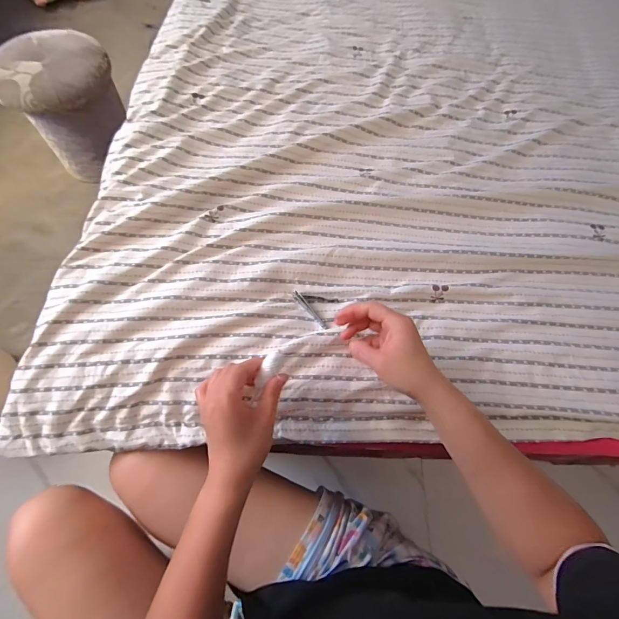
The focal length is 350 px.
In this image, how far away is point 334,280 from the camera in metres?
0.502

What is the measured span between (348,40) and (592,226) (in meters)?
0.615

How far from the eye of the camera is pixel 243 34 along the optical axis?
2.496 feet

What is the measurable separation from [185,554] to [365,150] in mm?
621

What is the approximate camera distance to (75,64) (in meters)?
0.938

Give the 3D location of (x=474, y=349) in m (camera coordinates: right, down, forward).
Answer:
(0.226, 0.055, 0.478)

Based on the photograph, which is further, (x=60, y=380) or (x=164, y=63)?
(x=164, y=63)

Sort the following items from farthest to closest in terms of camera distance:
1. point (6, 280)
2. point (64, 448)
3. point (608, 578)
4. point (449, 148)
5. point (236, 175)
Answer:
point (6, 280)
point (449, 148)
point (236, 175)
point (64, 448)
point (608, 578)

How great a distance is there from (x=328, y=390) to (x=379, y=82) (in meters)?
0.618

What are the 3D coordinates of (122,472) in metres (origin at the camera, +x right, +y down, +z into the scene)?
(-0.244, 0.212, 0.454)

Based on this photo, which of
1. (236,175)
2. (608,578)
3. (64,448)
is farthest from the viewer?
(236,175)

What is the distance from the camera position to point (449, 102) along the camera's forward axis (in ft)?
2.211

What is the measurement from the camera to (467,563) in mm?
831

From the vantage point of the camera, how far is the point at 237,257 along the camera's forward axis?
0.501m

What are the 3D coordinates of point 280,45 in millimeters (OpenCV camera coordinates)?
(-63, -569, 752)

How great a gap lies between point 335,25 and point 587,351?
82.3 cm

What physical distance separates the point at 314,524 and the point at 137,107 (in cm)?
74.3

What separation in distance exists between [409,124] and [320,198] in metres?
0.248

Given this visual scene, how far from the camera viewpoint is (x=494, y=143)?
0.641 meters

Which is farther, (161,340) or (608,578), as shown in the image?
(161,340)

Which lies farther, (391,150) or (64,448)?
(391,150)

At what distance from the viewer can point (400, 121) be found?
0.641m

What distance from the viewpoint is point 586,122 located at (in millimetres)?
673
